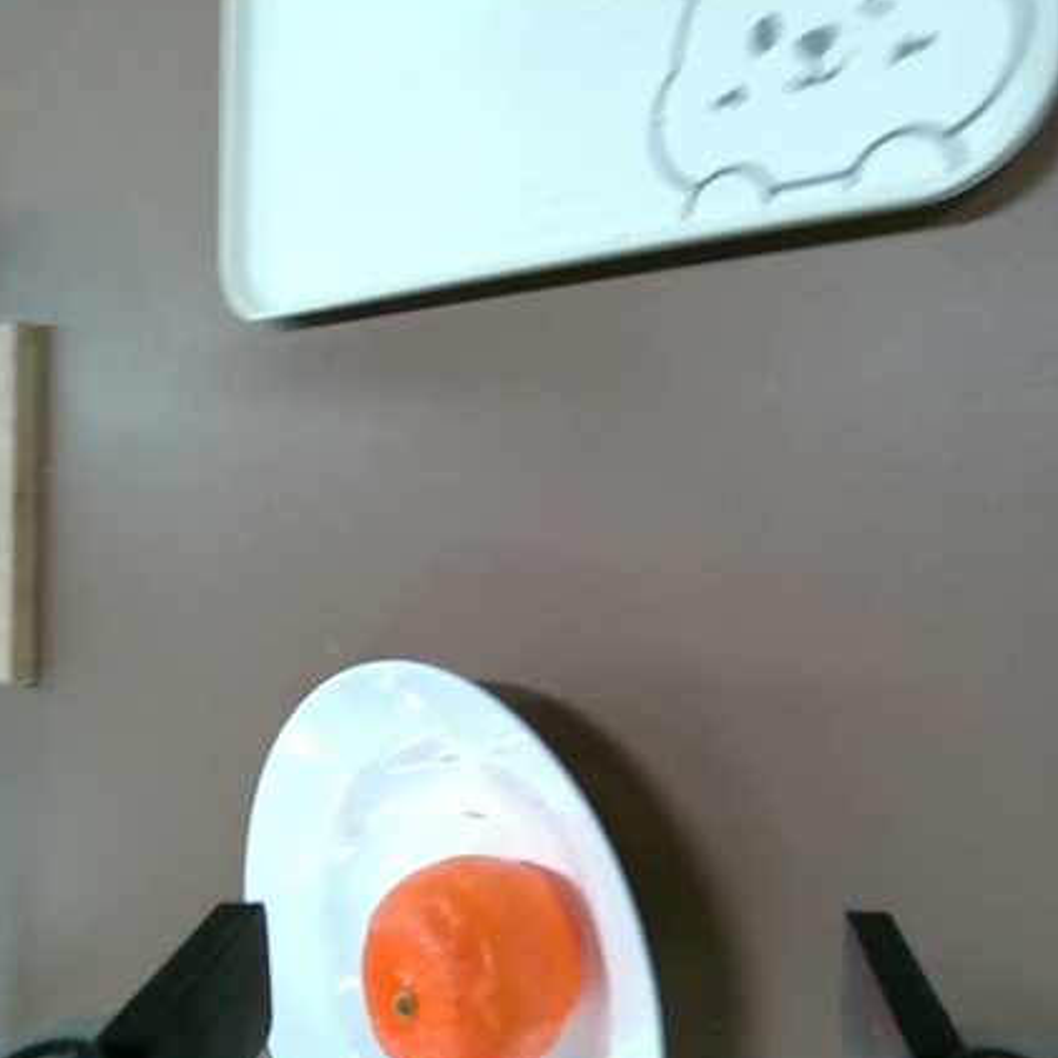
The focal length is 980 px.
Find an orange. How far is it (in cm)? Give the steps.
Position in the image: (473, 948)
Opposite edges: (368, 1006), (577, 936)
Apparent size = sqrt((577 - 368)^2 + (1006 - 936)^2) = 220 px
True size: about 7.1 cm
Depth = focal length * true size / apparent size = 980 * 7.1 / 220 = 31.6 cm
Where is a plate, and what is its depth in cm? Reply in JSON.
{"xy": [400, 767], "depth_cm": 38.1}
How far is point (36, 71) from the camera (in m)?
0.633
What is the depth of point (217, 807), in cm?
50.3
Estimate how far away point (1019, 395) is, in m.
0.247
